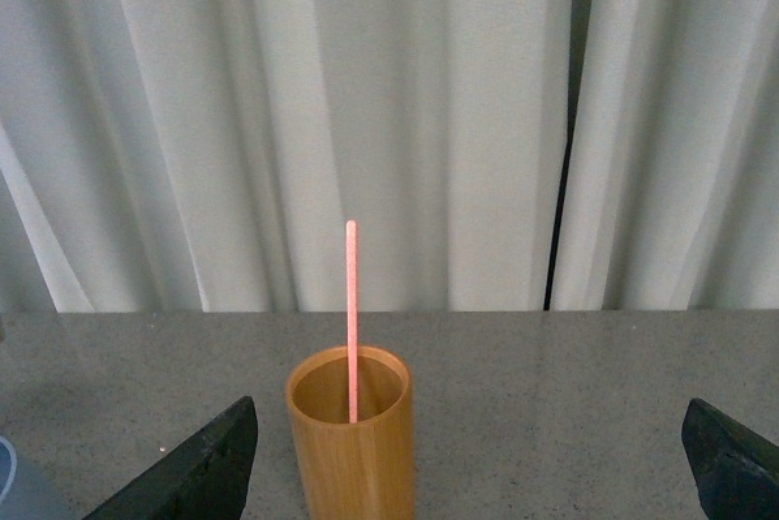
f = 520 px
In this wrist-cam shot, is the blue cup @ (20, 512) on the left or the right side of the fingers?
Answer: left
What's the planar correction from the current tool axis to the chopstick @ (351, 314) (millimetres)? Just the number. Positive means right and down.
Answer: [-55, 120]
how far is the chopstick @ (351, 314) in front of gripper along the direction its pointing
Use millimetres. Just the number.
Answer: 227
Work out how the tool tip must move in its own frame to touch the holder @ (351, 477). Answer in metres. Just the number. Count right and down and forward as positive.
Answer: [-0.050, 0.189, 0.145]
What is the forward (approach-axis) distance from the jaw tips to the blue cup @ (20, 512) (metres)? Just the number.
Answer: 0.112
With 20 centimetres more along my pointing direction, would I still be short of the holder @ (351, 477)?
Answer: no
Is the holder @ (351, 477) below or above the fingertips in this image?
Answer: below
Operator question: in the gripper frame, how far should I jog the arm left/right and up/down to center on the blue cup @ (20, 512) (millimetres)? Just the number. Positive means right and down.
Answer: [-231, 180]
